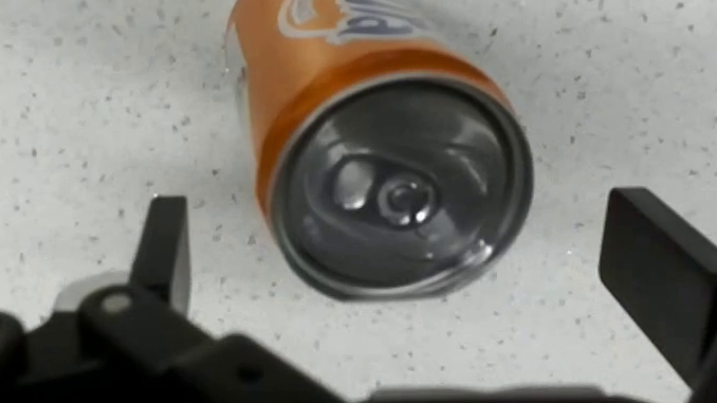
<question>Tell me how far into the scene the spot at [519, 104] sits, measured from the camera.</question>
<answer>270 millimeters.</answer>
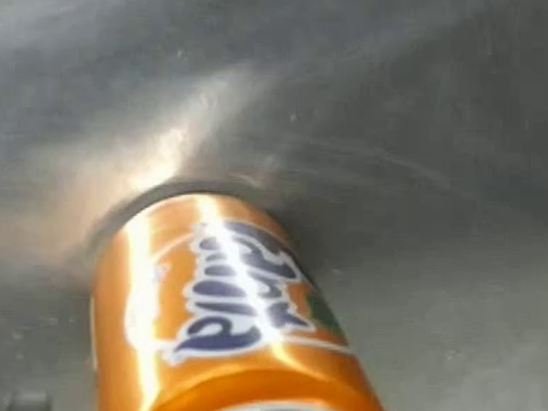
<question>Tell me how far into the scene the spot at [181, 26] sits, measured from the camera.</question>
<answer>249 millimeters.</answer>
